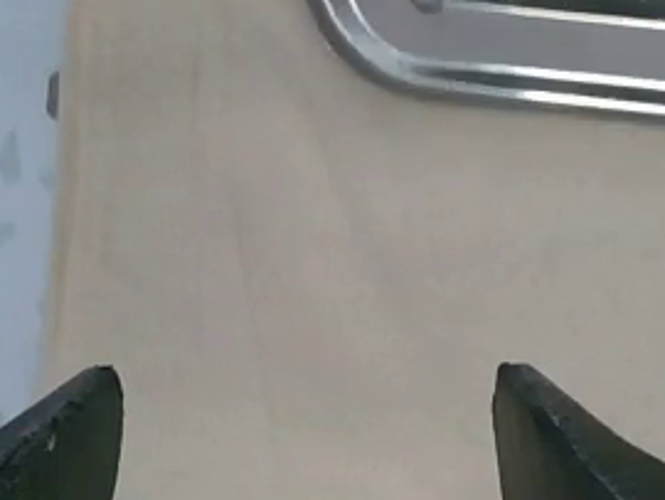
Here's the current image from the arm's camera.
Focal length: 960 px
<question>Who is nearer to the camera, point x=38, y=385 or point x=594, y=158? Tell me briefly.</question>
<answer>Point x=594, y=158, by the look of it.</answer>
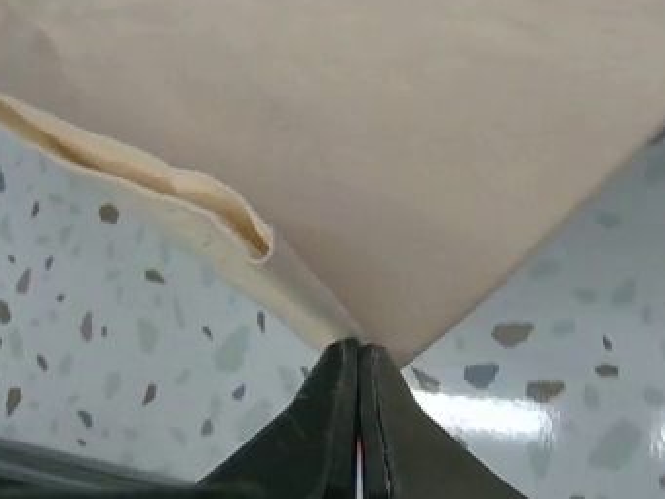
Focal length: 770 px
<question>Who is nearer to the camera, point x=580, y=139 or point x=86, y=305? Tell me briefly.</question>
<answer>Point x=580, y=139, by the look of it.</answer>
